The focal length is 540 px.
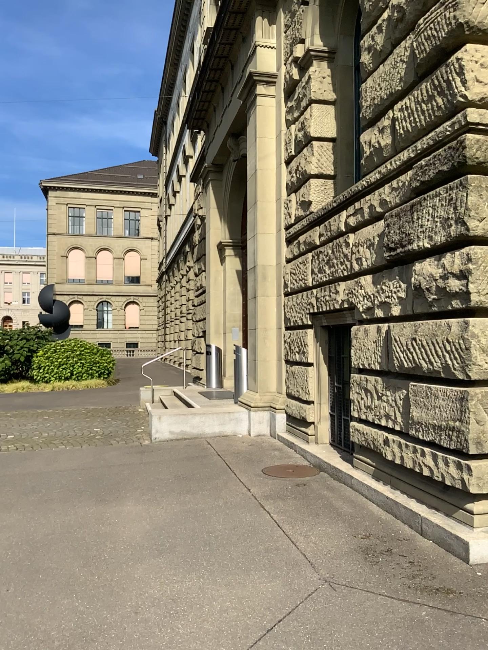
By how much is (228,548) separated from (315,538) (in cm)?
65

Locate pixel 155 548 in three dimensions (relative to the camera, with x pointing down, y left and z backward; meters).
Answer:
(1.62, 0.62, -3.81)

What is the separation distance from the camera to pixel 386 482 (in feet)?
16.0

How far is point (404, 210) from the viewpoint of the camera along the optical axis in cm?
468

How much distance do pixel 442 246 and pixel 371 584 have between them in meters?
2.45

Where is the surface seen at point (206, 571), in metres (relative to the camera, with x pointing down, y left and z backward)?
(1.64, 0.24, -3.51)

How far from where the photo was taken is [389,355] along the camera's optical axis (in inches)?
192

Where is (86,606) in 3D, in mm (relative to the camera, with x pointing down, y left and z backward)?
(1623, 879, -3051)

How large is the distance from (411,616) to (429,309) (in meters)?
2.23

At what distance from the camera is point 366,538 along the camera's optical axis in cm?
399

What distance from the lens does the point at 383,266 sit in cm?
500

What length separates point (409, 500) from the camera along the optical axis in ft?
14.6

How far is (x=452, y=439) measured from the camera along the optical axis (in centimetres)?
397

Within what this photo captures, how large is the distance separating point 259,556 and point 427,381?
183 cm

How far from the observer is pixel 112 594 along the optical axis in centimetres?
320

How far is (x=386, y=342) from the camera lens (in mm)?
4910
